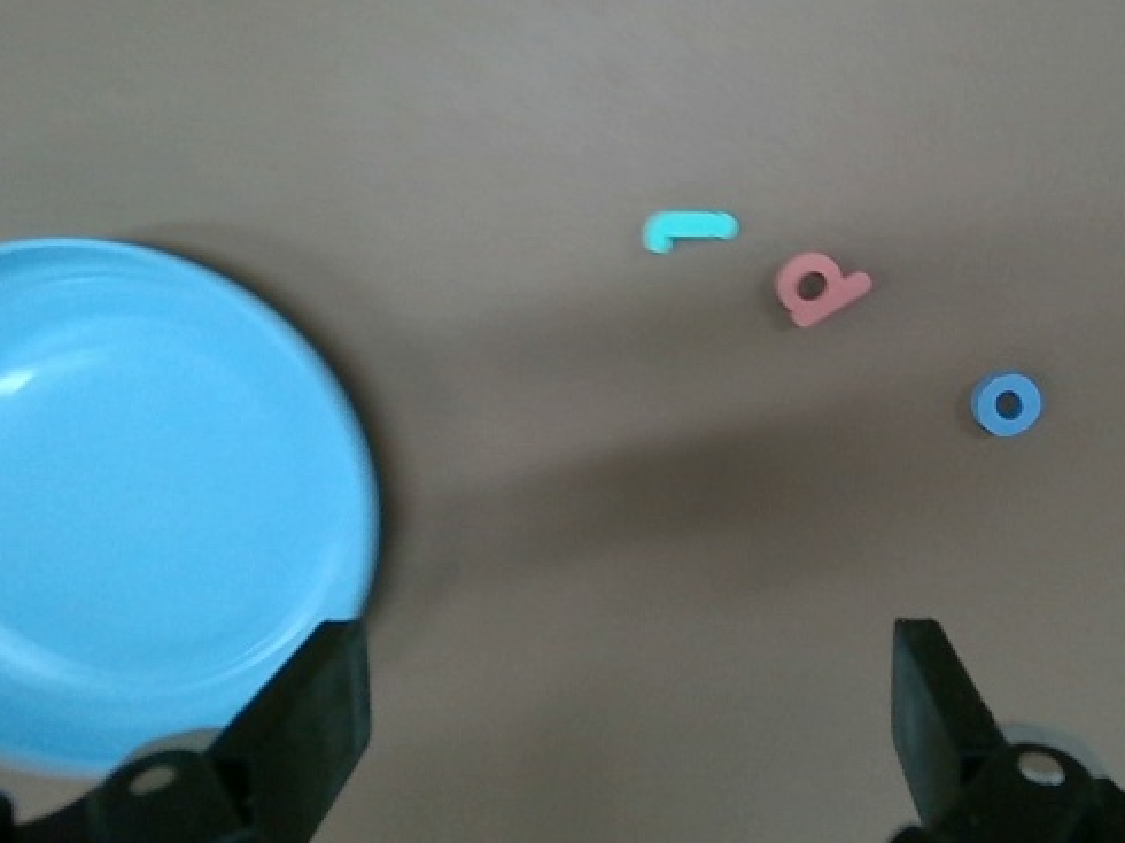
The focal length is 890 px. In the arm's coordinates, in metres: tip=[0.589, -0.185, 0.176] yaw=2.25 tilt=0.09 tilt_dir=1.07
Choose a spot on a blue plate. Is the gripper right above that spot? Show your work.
Blue plate: pixel (164, 488)
Spot straight below the gripper: (646, 386)
Error right in the picture: about -0.182 m
Error up in the picture: about -0.032 m
Picture right, in the arm's axes = (cos(yaw), sin(yaw)) = (cos(2.25), sin(2.25)) = (-0.628, 0.778)
Picture up, in the arm's axes = (-sin(yaw), cos(yaw)) = (-0.778, -0.628)
Move = error right * picture right + error up * picture up = -0.182 * (-0.628, 0.778) + (-0.032) * (-0.778, -0.628) = (0.139, -0.121) m
Target = tip + move = (0.589, -0.185) + (0.139, -0.121) = (0.728, -0.306) m
Length of the move = sqrt(0.139^2 + (-0.121)^2) = 0.184 m
Lined up (within 0.02 m)? 0.184 >= 0.02, so no
